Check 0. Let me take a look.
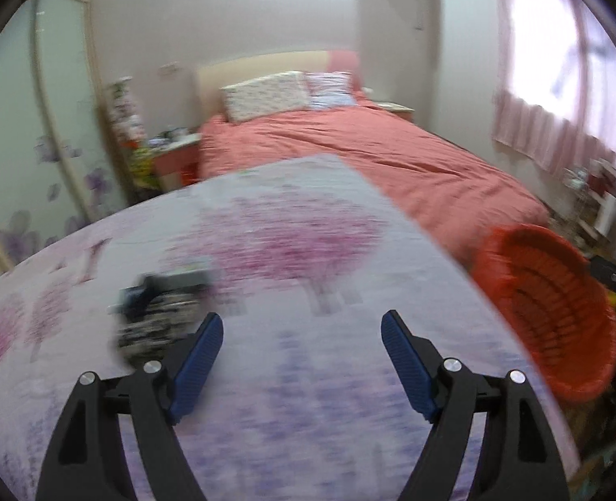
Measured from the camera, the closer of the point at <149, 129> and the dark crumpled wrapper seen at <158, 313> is the dark crumpled wrapper seen at <158, 313>.
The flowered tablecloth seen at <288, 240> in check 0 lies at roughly 25 cm from the camera.
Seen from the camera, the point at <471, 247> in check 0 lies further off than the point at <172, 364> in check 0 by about 52 cm.
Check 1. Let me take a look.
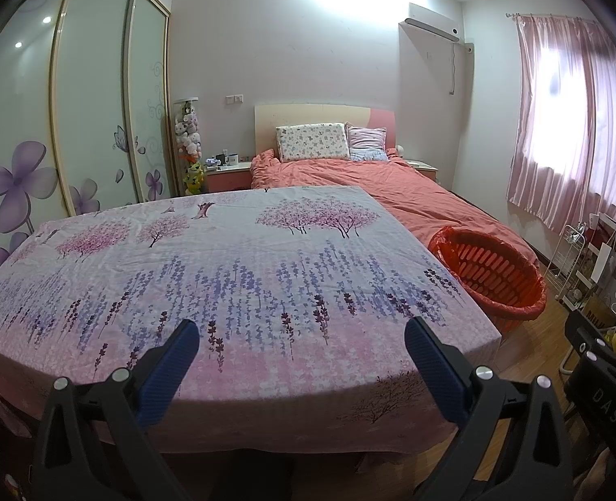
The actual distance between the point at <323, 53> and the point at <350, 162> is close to 121 cm.
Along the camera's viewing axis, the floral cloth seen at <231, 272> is 35 cm out.
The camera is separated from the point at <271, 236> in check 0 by 26 cm.
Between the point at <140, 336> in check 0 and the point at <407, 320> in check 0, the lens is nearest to the point at <140, 336> in check 0.
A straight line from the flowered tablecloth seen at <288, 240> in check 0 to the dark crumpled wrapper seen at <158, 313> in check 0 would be 15 cm long.
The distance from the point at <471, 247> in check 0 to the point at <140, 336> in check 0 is 74 cm.
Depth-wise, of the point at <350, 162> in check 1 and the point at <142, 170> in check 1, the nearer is the point at <142, 170> in check 1.
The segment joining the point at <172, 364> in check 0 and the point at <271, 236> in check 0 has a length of 20 cm.
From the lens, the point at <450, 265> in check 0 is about 21 cm away.
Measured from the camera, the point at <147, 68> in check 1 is 129 cm away.
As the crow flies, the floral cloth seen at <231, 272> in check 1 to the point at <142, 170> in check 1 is 172 cm.
